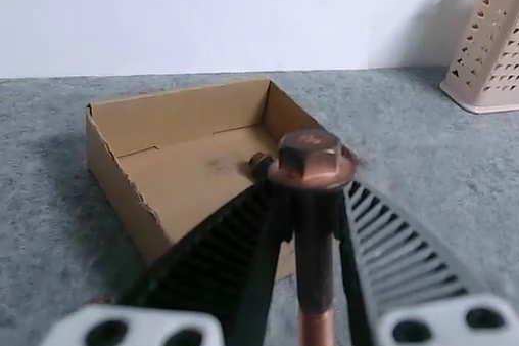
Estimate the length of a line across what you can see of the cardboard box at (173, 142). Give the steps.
Physical span ≈ 14.5 cm
Edge pixels: (106, 194), (254, 80)
Span in pixels = √((254 - 106)² + (194 - 80)²) = 187 px
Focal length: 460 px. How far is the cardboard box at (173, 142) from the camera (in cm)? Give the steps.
Distance = focal length × physical span / span in pixels = 460 × 14.5 / 187 = 35.7 cm
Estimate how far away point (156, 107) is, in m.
0.34
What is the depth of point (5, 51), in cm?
38.0
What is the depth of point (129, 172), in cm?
33.1
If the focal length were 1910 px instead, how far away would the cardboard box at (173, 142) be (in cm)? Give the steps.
Distance = focal length × physical span / span in pixels = 1910 × 14.5 / 187 = 148.1 cm
